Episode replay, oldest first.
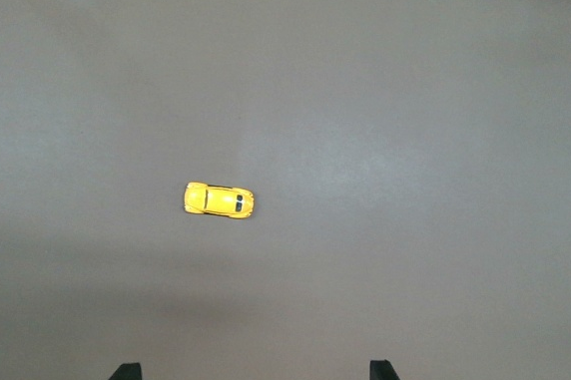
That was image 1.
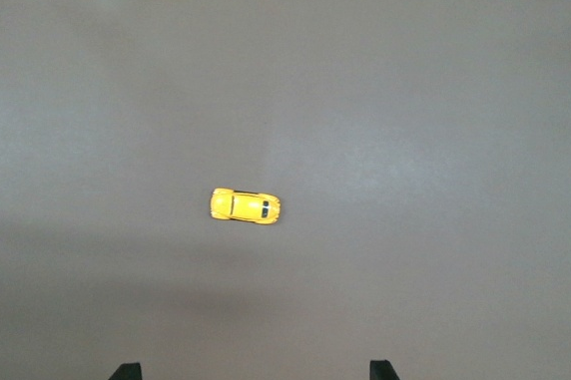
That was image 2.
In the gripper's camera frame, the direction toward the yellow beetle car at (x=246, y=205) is up.
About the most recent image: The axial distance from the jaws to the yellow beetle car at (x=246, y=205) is 41.3 centimeters.
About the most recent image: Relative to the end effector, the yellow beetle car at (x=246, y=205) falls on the left.
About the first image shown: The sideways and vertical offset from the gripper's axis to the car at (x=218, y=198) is 8.1 centimeters left and 5.3 centimeters up.
